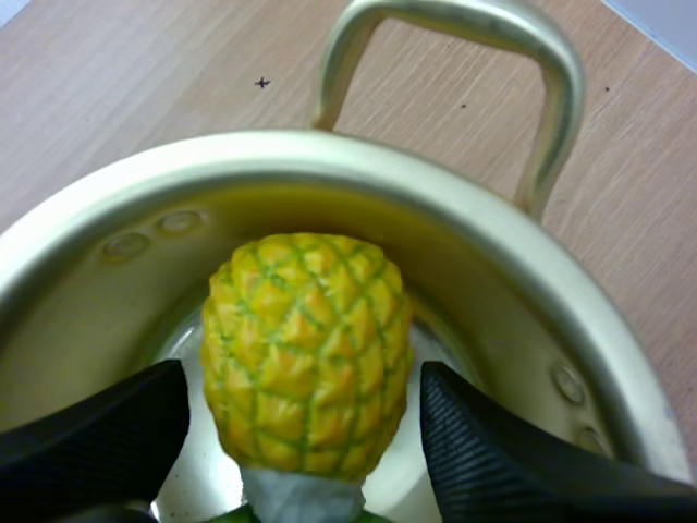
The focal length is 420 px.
- Is the spot at pixel (x=17, y=406) in front of the spot at pixel (x=562, y=293), as seen from the camera?
- no
- Is the spot at pixel (x=144, y=206) in front of the spot at pixel (x=419, y=105), as seen from the camera?
- yes
- Is the spot at pixel (x=341, y=308) in front of the spot at pixel (x=52, y=149), as seen from the camera?
- yes
- I want to know how far the spot at pixel (x=597, y=422) is from the camera.
- 8.5 centimetres
